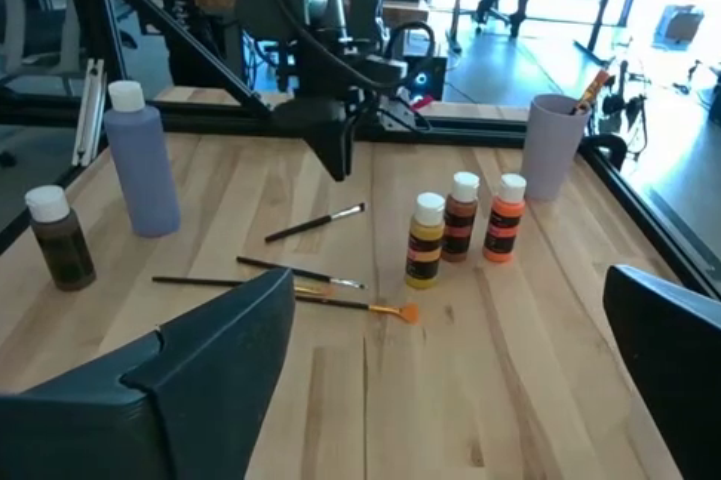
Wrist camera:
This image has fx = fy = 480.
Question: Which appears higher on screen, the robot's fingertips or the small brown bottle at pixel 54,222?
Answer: the small brown bottle at pixel 54,222

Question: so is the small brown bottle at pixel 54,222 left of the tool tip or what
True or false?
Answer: true

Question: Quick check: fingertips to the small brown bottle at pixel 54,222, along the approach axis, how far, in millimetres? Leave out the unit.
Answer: 282

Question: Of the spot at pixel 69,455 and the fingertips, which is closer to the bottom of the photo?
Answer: the spot at pixel 69,455

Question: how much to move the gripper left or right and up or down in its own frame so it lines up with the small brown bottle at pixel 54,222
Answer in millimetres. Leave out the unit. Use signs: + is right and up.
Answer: (-322, -100)

